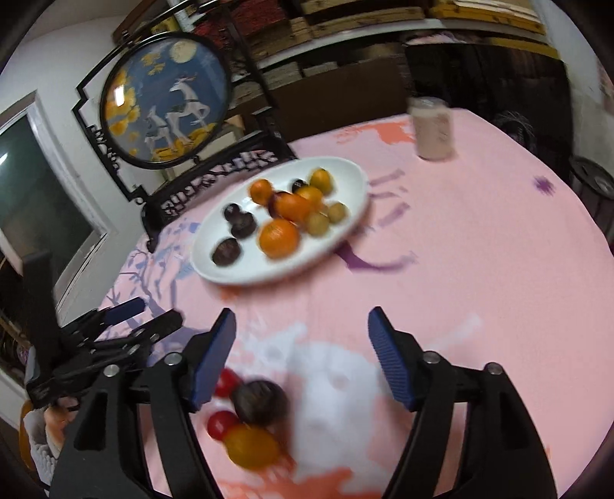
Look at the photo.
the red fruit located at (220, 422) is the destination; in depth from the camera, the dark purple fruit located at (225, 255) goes closer
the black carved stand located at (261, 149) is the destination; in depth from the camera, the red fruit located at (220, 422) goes farther
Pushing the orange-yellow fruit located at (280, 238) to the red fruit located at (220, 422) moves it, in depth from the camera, closer
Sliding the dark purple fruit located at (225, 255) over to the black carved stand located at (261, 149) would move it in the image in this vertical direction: up.
